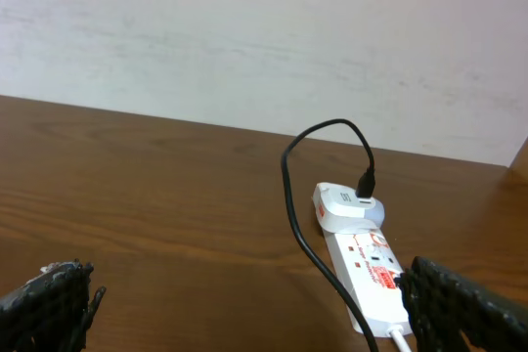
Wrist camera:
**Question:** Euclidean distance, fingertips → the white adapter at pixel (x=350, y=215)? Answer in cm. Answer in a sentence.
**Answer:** The separation between the fingertips and the white adapter at pixel (x=350, y=215) measures 26.7 cm.

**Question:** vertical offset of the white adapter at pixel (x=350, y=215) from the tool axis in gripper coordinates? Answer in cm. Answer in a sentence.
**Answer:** The gripper's vertical error to the white adapter at pixel (x=350, y=215), expressed in its own frame, is 10.7 cm down.

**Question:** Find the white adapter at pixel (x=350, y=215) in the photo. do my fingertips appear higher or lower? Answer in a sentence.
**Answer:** The fingertips are lower in the photo.

